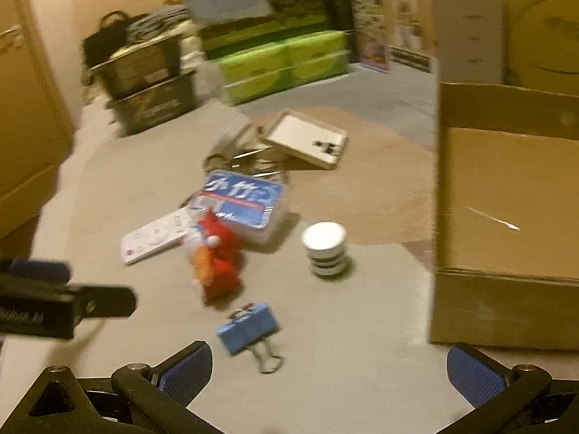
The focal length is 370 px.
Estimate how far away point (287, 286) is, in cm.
27.8
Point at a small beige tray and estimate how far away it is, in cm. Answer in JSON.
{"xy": [304, 137], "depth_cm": 42.4}
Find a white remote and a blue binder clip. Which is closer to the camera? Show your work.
White remote: pixel (166, 231), depth: about 33.2 cm
Blue binder clip: pixel (250, 326), depth: about 23.7 cm
Compare the depths: 23.7 < 33.2
Closer to the camera: blue binder clip
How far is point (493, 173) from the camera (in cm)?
35.0
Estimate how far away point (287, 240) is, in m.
0.318
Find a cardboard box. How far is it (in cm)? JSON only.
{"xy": [456, 25], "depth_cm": 38.3}
